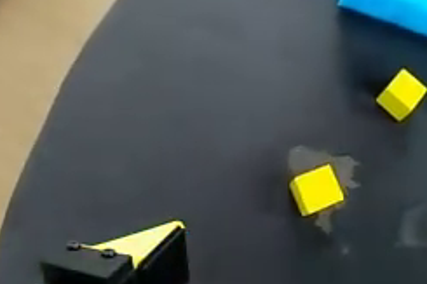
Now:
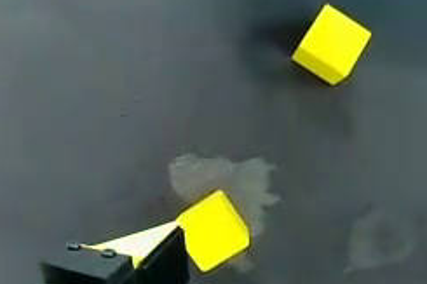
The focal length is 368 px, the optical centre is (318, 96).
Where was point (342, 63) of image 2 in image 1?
[408, 105]
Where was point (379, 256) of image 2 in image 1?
[419, 240]
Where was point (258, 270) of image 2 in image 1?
[336, 233]
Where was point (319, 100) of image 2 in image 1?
[389, 129]
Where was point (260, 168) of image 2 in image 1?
[349, 162]
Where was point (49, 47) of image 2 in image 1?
[212, 57]
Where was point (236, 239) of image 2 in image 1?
[335, 194]
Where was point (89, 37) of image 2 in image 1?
[244, 59]
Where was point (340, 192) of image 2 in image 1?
[397, 189]
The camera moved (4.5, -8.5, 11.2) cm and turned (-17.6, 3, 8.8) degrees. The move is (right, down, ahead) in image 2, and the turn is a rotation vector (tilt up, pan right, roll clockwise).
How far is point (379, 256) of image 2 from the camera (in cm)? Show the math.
Same point in image 1: (419, 240)
Lens distortion: too large to triangulate
Estimated depth ≈ 21.4 cm
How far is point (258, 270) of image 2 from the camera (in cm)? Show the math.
Same point in image 1: (336, 233)
Lens distortion: too large to triangulate
Estimated depth ≈ 19.8 cm
